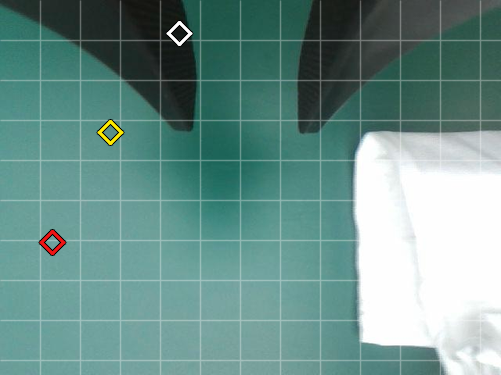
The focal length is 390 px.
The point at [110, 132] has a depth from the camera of 220 mm.
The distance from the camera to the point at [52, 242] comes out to 217 mm.
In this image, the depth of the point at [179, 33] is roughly 100 mm.
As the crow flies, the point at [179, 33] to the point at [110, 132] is 134 mm.
